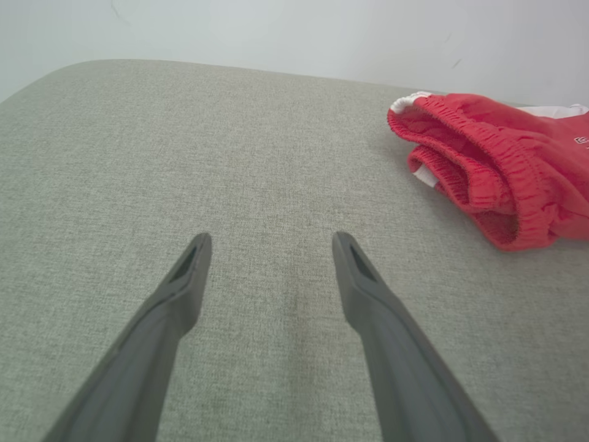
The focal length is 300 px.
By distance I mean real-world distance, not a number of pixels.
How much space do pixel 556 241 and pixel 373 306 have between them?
206 millimetres

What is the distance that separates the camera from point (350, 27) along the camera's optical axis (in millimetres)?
514

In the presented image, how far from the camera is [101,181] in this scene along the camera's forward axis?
0.647 ft

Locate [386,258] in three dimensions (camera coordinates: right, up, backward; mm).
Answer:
(55, -23, -181)

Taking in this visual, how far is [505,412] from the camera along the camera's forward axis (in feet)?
0.454

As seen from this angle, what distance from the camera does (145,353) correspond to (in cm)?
6.1

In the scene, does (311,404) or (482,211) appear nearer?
(311,404)

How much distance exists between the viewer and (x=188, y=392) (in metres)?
0.126

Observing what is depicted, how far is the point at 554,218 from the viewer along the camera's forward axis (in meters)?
0.182

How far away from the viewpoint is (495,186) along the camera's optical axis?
178 millimetres

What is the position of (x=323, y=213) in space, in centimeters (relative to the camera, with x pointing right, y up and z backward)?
(1.9, 0.5, -19.7)

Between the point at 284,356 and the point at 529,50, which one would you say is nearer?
the point at 284,356

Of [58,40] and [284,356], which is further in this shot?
[58,40]

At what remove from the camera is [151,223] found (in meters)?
0.178

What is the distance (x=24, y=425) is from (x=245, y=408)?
0.096 m

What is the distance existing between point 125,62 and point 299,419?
1.409 feet

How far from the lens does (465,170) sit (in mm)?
190

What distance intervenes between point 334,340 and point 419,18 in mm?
565

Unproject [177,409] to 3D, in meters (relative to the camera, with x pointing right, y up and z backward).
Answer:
(-0.051, -0.083, -0.121)

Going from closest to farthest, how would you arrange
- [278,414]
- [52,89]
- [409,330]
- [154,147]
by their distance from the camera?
[409,330], [278,414], [154,147], [52,89]

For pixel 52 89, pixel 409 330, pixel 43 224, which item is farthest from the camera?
pixel 52 89

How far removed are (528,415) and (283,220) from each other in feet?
0.522

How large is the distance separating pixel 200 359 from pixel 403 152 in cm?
22.1
